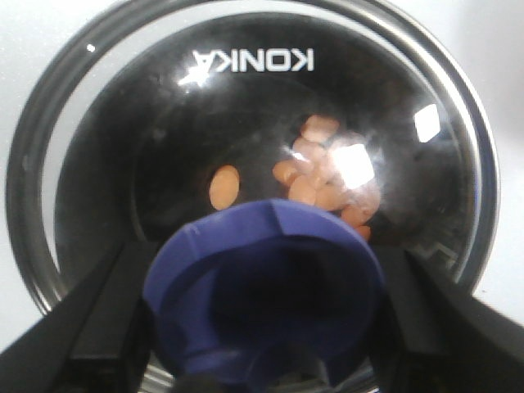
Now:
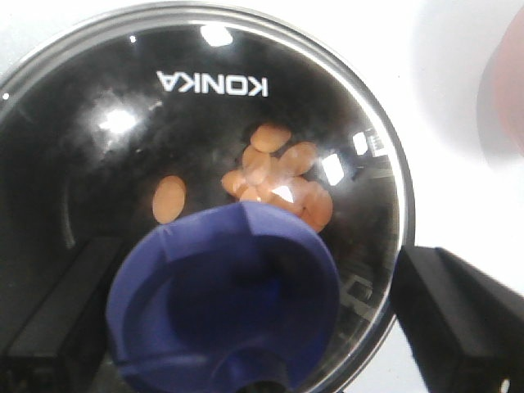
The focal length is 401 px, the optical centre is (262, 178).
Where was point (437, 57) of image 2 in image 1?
[489, 53]
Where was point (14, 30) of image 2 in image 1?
hidden
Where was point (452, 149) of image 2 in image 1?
[505, 144]
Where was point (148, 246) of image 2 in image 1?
moved
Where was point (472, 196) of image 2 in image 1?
out of view
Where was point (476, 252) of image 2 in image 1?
out of view
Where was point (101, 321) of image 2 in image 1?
on the gripper
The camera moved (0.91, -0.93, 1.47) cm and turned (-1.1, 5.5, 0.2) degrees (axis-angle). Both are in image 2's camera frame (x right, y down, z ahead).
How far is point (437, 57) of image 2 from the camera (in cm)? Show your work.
Match in image 1: (489, 53)
Lens distortion: small
With the camera's turn undone = (489, 53) rotated by (1.1, -5.5, -0.2) degrees = (441, 50)
Disparity in y = 50 − 57 = -7 px, too small to triangulate
Estimated depth ≈ 25.4 cm
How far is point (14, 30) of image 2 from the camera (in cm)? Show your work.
Match in image 1: hidden, so can't triangulate
Estimated depth ≈ 20.5 cm
